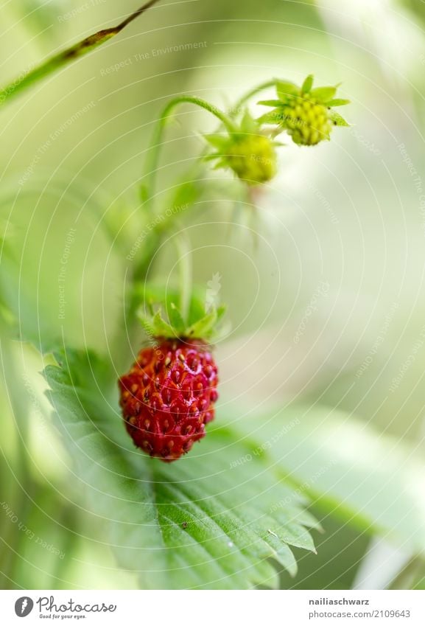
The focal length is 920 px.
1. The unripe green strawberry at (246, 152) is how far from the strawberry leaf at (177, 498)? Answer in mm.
43 mm
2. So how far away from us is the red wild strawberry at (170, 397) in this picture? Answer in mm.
108 mm
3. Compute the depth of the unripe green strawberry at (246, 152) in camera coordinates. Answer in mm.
108 mm
